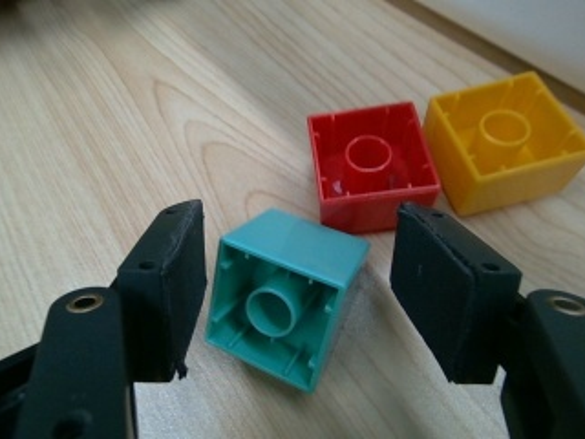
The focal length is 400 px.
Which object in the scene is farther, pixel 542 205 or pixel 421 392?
pixel 542 205

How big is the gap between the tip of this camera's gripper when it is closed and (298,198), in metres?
0.027

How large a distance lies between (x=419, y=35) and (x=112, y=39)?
0.471ft

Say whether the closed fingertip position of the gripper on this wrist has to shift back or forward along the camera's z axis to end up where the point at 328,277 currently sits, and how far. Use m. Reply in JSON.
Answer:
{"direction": "back", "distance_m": 0.025}

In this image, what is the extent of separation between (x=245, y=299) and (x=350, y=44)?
0.120 m

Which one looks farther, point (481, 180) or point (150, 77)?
point (150, 77)

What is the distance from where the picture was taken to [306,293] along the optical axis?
9.7 centimetres

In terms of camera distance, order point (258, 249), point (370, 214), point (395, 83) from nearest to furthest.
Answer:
point (258, 249) → point (370, 214) → point (395, 83)

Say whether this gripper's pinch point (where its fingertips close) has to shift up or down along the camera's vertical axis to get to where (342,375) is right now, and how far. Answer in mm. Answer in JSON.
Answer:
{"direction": "down", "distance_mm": 33}

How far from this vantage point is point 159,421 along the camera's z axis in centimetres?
10.5

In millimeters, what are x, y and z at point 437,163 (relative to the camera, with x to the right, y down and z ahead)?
(45, -17, 126)

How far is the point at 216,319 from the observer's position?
10.2 centimetres

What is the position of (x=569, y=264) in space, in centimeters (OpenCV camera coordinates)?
(7.8, 1.3, 11.6)

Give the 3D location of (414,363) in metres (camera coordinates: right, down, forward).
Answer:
(0.032, 0.038, 0.107)

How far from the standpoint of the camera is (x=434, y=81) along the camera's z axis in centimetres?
15.5

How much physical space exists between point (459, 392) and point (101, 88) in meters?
0.179

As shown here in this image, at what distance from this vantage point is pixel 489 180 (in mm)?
105

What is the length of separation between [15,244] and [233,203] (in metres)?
0.081

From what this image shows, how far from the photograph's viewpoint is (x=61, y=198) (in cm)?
14.4

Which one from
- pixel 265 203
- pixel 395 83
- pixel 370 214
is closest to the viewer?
pixel 370 214

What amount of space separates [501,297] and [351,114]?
6.9 centimetres

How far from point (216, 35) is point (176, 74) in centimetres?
2.9

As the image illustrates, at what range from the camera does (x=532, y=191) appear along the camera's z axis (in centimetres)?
11.7

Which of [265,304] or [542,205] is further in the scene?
[542,205]

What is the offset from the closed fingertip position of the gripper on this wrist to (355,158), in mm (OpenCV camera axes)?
(17, -27, 5)

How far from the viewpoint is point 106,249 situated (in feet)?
0.433

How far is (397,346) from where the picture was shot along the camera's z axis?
0.358 feet
